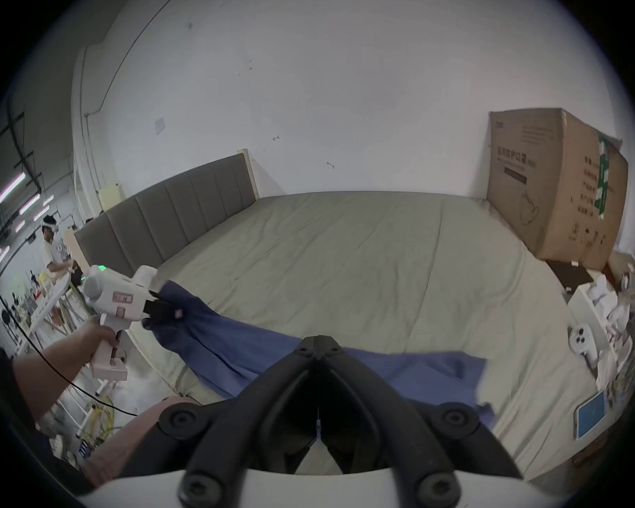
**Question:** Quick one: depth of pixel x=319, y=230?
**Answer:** about 72.2 cm

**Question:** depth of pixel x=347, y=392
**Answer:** about 6.2 cm

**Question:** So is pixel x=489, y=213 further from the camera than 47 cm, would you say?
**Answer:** yes

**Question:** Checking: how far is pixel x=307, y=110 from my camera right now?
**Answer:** about 95.1 cm

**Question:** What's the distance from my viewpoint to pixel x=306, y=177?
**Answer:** about 119.8 cm

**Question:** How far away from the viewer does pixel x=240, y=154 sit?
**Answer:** about 116.9 cm

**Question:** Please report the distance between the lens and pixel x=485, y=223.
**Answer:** about 58.8 cm

